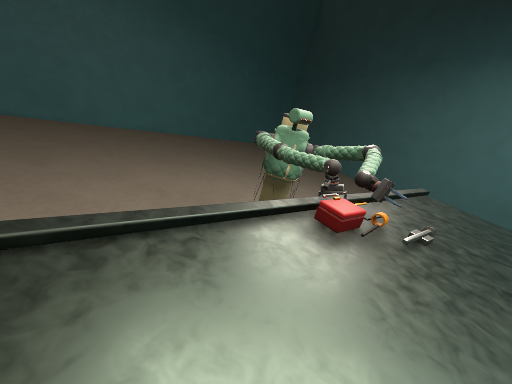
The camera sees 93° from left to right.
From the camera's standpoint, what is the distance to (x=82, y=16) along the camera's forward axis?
4.113 metres

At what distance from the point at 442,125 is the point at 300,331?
5.575 metres

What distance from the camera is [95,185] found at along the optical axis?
2624 millimetres

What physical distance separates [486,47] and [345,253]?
550.5cm

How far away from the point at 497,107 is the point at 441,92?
898mm

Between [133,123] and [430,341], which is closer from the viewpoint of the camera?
[430,341]

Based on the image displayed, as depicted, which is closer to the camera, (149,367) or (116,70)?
(149,367)

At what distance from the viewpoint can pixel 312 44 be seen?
688.7 centimetres

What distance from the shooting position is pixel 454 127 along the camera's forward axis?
4.479 m

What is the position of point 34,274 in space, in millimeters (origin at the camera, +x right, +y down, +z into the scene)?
(-437, 163, 482)

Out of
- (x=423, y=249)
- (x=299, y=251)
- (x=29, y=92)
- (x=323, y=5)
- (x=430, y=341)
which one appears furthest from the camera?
(x=323, y=5)

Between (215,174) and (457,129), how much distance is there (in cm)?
443.5

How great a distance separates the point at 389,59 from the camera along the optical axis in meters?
5.310

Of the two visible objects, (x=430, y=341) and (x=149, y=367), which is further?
(x=430, y=341)

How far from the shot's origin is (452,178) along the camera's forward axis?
14.860ft

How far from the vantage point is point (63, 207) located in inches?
83.82

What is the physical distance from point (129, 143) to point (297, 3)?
5.519 m

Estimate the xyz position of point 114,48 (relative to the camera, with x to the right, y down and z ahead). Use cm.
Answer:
(-262.7, -266.4, 453.3)

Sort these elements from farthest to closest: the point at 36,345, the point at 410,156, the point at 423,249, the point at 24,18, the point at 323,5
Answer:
the point at 323,5 > the point at 410,156 > the point at 24,18 > the point at 423,249 > the point at 36,345

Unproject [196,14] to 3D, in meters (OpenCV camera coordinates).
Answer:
(-1.234, -3.681, 5.063)

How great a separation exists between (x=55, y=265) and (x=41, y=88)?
528.9 cm

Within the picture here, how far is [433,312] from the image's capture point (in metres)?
0.673

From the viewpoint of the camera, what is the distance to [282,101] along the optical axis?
7.315 meters
